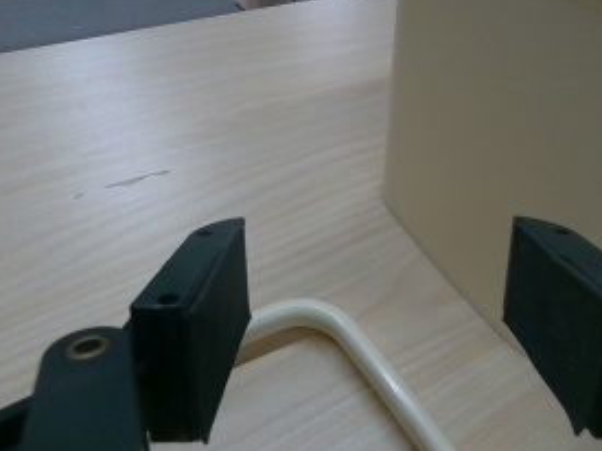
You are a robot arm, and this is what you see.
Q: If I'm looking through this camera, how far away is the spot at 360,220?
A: 25.7 centimetres.
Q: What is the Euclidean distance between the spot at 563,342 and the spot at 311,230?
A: It's about 17.7 centimetres.
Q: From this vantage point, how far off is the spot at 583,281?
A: About 7.3 centimetres.
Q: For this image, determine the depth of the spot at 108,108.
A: 33.4 centimetres or so.
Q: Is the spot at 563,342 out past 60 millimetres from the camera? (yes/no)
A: Yes.
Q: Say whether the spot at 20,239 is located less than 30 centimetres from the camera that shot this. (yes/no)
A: Yes.
